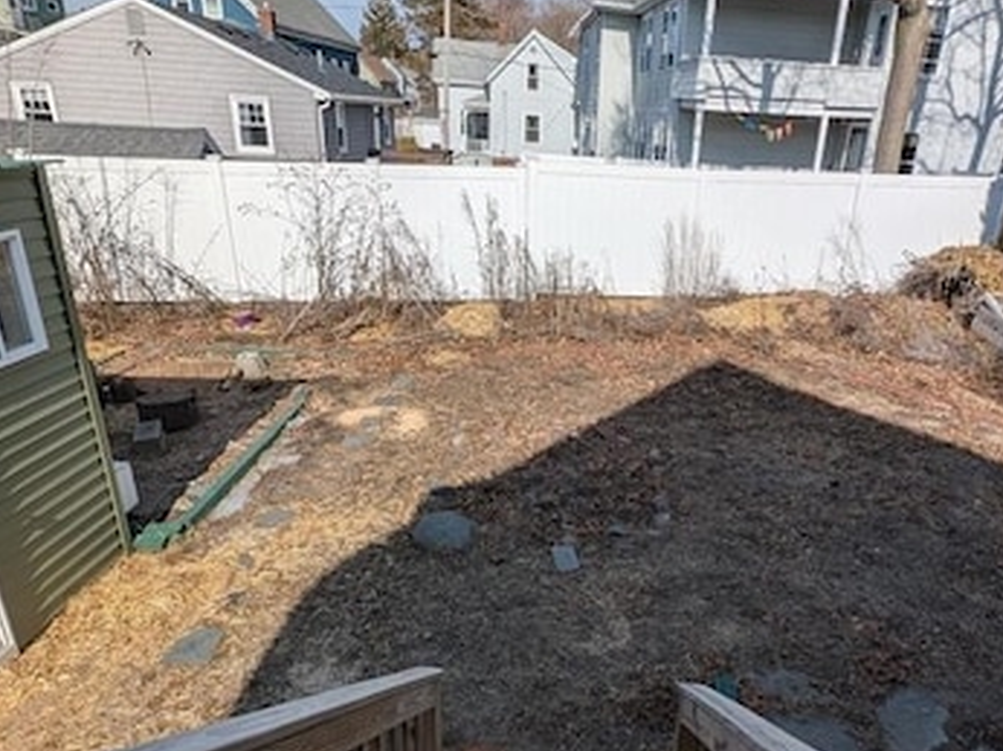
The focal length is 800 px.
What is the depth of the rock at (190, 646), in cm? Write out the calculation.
Edge pixels: (170, 666), (221, 628)
True size ≈ 35.2 cm
Size in pixels = sqrt((221 - 170)^2 + (666 - 628)^2) = 64 px
Depth = focal length * true size / size in pixels = 800 * 35.2 / 64 = 440.0 cm
